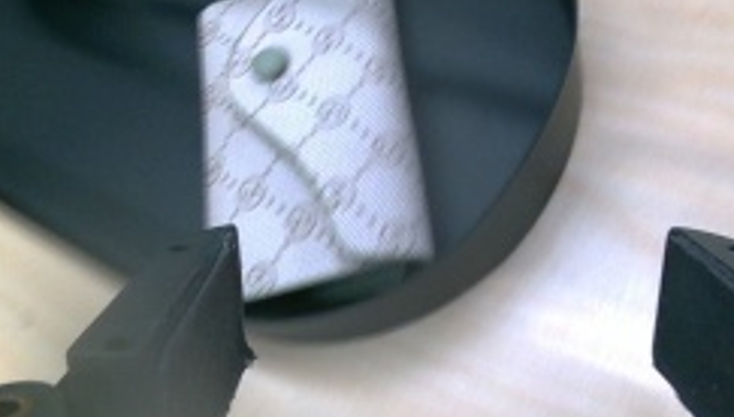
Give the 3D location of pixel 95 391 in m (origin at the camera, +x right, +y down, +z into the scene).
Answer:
(-0.028, 0.019, 0.068)

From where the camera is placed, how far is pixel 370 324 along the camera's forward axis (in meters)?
0.167

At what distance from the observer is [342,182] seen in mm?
164

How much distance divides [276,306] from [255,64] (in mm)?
67

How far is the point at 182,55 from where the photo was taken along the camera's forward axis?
0.239m

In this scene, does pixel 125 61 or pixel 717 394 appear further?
pixel 125 61

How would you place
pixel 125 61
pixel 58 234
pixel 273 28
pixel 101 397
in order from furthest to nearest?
1. pixel 125 61
2. pixel 58 234
3. pixel 273 28
4. pixel 101 397

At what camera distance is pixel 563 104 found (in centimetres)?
15.4

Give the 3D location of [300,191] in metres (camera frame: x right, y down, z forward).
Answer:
(-0.017, -0.004, 0.172)

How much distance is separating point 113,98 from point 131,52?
1.9 centimetres

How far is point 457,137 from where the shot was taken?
0.186m

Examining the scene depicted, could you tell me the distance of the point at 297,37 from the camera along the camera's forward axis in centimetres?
18.6

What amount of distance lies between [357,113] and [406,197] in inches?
1.03

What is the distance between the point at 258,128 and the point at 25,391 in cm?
11.9

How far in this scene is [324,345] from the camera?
0.180m

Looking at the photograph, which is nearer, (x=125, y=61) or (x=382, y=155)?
(x=382, y=155)

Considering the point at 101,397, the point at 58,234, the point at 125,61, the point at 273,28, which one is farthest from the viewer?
the point at 125,61

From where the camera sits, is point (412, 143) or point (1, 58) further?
point (1, 58)

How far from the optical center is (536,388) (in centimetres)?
15.7

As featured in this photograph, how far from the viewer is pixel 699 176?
162 mm

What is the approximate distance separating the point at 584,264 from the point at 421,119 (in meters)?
0.063

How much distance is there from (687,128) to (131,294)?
0.474ft

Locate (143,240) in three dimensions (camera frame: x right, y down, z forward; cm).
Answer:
(-7.1, 1.0, 21.3)
